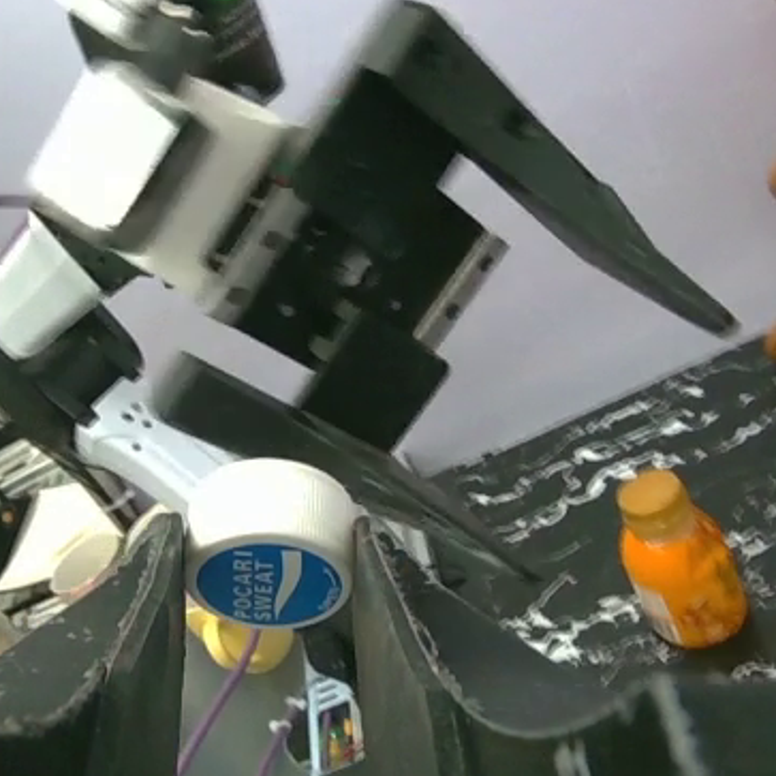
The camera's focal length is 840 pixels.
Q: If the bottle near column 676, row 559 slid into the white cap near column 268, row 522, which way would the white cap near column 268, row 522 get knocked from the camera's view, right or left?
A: left
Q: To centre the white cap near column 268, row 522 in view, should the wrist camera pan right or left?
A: left
